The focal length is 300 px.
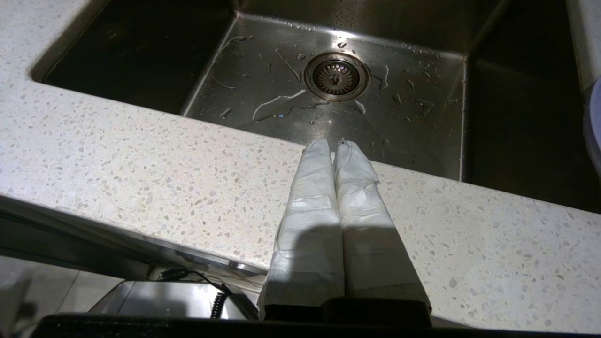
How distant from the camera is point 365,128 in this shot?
0.499 m

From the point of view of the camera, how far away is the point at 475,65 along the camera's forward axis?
0.535 meters

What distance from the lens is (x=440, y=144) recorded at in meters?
0.488

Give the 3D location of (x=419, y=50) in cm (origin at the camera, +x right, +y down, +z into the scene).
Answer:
(22.6, -23.1, 58.0)

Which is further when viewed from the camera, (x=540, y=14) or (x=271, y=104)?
(x=271, y=104)

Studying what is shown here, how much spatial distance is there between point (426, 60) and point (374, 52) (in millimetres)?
99

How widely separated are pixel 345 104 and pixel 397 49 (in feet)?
0.578

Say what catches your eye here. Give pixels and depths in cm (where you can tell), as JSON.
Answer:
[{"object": "coiled cable", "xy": [217, 304]}, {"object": "sink", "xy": [403, 122], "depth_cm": 50.5}]

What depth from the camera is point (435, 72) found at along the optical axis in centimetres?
56.0

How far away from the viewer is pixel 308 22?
23.57 inches

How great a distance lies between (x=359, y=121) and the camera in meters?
0.506

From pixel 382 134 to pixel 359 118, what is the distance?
0.161 feet

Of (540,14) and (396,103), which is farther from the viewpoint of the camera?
(396,103)

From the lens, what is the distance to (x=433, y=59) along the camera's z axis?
57.5 centimetres

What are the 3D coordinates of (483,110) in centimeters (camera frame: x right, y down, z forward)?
(28.2, -9.2, 46.6)

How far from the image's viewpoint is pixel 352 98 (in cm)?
53.0

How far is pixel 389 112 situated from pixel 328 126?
107 mm
